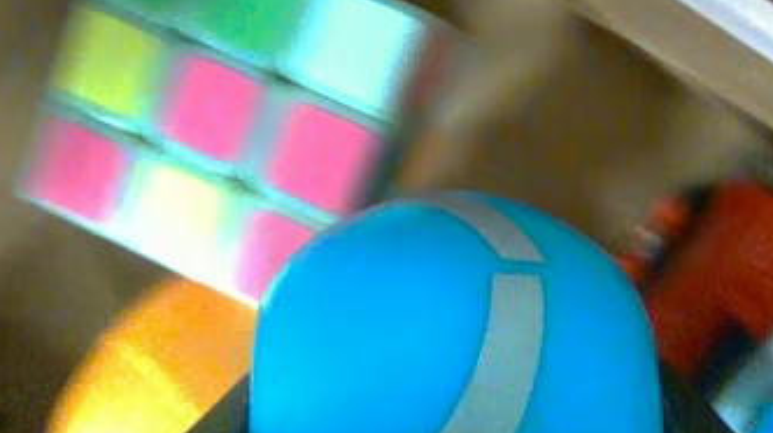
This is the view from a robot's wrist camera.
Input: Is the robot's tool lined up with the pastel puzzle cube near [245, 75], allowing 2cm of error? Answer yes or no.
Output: No.
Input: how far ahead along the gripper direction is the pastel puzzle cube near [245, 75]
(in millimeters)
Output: 47mm.
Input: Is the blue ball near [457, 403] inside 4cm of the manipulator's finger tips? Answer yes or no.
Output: Yes.
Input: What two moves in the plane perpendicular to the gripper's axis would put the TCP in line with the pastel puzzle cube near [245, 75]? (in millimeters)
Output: 32mm to the left / 27mm up.
